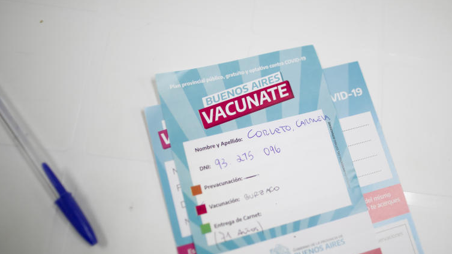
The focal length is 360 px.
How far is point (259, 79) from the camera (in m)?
0.236
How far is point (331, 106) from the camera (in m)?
0.235
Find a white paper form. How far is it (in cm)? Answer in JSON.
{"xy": [264, 175], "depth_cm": 22.3}
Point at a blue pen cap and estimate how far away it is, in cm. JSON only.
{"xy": [71, 208], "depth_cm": 21.3}
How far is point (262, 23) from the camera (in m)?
0.247
